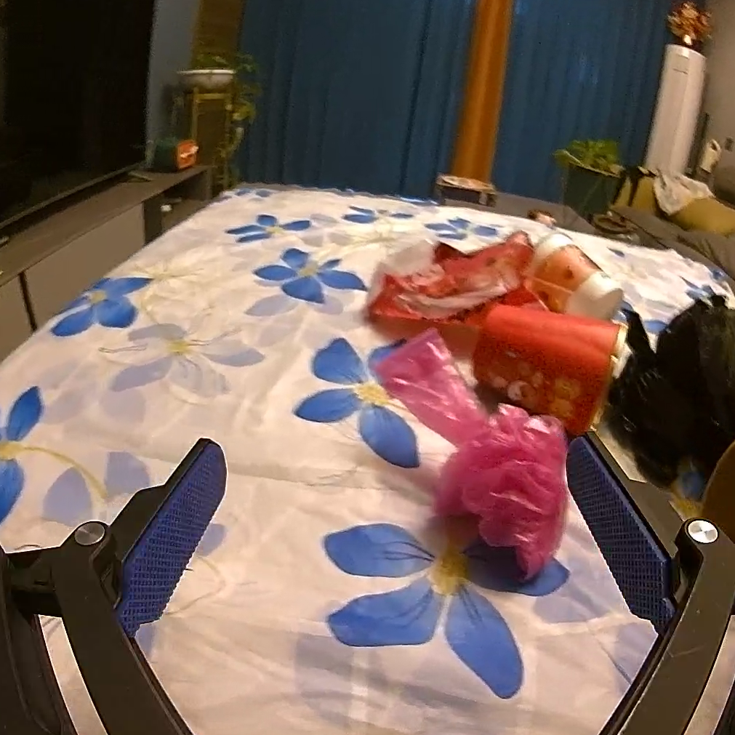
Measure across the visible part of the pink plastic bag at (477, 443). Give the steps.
Actual span ~ 5.3 cm
Opposite edges: (434, 501), (506, 405)
Span in the image = sqrt((506 - 434)**2 + (501 - 405)**2) = 120 px
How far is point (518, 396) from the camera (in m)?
0.25
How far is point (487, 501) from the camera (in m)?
0.16
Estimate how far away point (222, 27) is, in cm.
240.0
